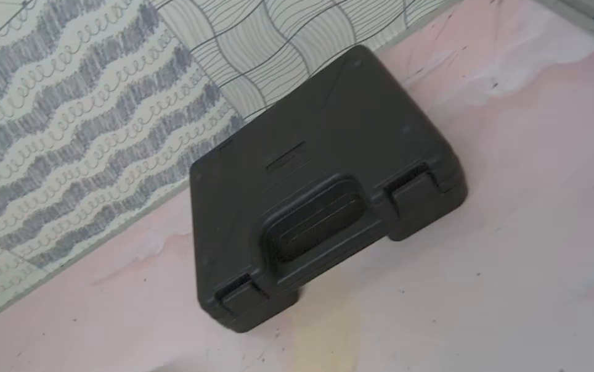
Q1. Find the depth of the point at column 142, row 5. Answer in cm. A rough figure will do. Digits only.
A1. 48

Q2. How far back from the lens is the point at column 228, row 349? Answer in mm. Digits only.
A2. 378

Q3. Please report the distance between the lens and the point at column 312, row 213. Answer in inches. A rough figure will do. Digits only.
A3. 14

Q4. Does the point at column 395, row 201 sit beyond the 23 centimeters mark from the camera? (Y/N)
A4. Y

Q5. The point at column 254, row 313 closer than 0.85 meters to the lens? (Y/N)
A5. Y

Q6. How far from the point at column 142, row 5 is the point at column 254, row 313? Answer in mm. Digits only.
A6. 353

